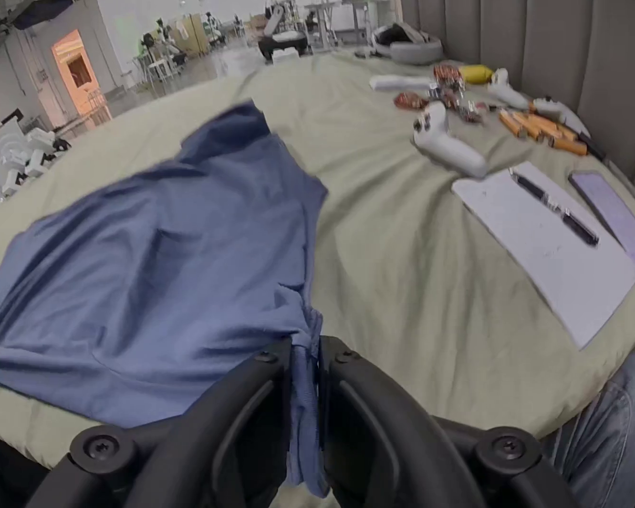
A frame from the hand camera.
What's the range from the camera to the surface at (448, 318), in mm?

approx. 184 millimeters

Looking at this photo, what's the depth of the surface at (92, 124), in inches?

approx. 137.6 inches

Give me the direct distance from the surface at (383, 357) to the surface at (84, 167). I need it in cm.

approx. 77.3 centimeters

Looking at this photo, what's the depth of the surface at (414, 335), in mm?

approx. 181 millimeters

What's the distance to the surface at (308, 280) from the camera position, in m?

approx. 0.215 meters

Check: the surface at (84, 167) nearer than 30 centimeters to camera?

no

